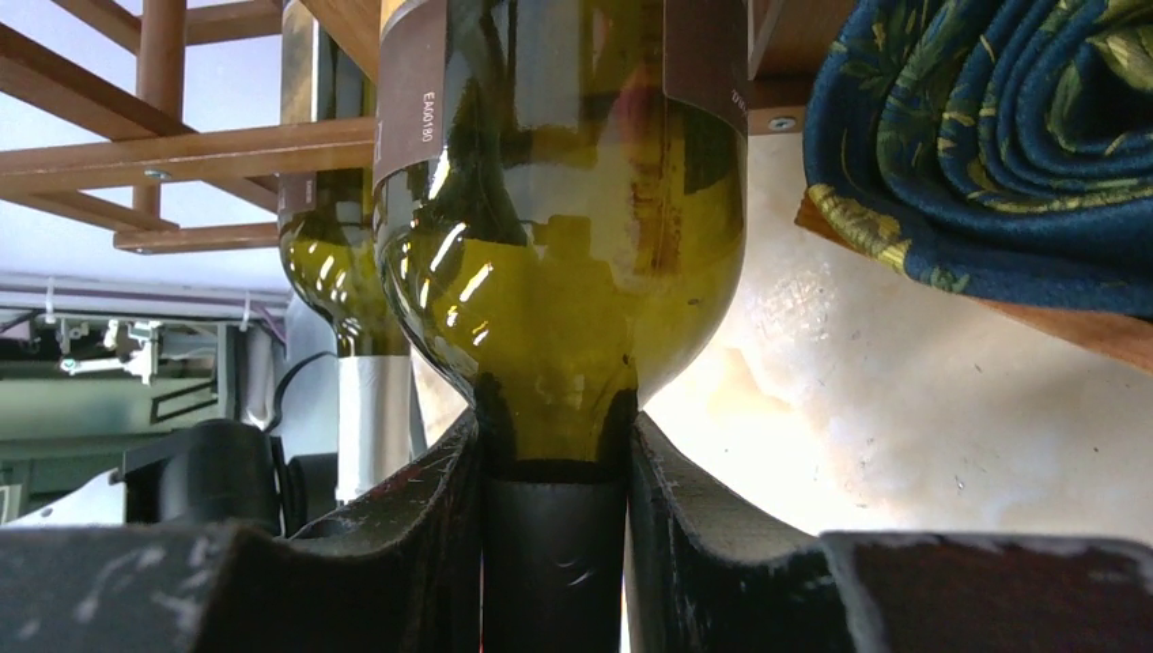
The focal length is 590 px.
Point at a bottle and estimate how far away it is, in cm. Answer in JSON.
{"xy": [558, 173], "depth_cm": 8.9}
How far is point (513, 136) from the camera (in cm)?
8.9
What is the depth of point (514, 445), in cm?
10.4
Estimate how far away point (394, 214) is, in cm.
9.9
